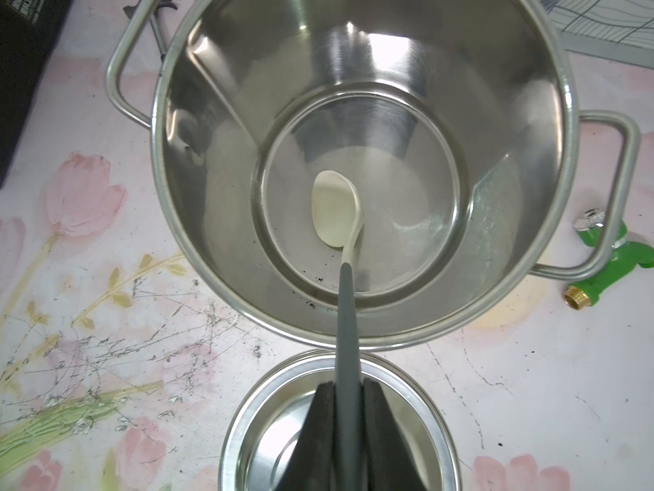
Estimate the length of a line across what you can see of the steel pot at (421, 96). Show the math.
Real size: about 27.9 cm
Edge pixels: (154, 174), (632, 174)
Size in the image = 632 - 154 = 478 px
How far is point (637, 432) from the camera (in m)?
0.293
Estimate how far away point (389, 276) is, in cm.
32.0
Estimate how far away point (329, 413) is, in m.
0.077
